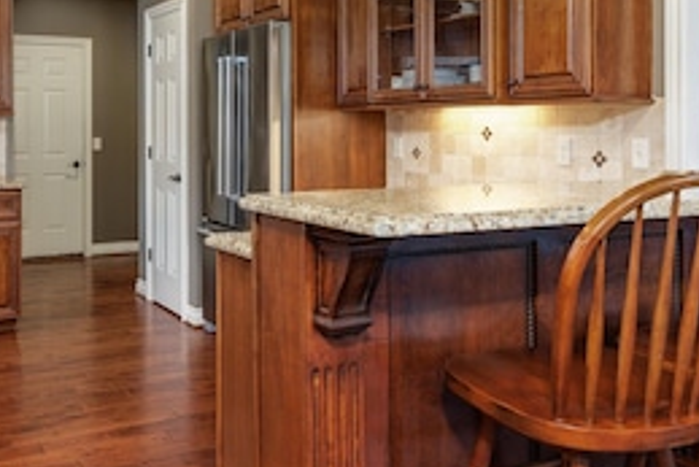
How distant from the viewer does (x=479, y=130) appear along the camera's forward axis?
12.3ft

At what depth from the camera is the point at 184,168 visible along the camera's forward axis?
4.89 m

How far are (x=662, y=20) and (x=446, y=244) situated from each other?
1629mm

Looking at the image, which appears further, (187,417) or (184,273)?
(184,273)

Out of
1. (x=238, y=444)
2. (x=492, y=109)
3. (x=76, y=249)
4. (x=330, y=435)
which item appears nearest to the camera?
(x=330, y=435)

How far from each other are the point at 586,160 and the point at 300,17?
1.68 meters

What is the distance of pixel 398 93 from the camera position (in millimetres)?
3500

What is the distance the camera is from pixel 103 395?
141 inches

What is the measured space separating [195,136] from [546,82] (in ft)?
8.42

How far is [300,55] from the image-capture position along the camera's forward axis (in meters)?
4.13

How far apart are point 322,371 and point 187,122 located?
3506 millimetres

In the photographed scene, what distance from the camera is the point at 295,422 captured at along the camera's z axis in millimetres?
1651

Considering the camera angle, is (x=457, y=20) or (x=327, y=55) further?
(x=327, y=55)

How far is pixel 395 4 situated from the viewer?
3476 millimetres

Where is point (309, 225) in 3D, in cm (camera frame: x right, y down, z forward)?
(-9, -2, 158)

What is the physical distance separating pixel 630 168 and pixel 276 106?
177 centimetres

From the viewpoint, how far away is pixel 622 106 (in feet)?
10.1

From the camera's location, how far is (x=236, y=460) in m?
2.23

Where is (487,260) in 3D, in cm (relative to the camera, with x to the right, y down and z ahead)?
(30, 5, 184)

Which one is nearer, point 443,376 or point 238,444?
point 443,376

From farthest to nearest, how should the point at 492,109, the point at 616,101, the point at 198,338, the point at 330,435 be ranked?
the point at 198,338 > the point at 492,109 > the point at 616,101 > the point at 330,435

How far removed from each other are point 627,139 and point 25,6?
18.1ft

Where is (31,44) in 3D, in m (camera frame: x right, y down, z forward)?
(-2.88, -1.70, 6.64)
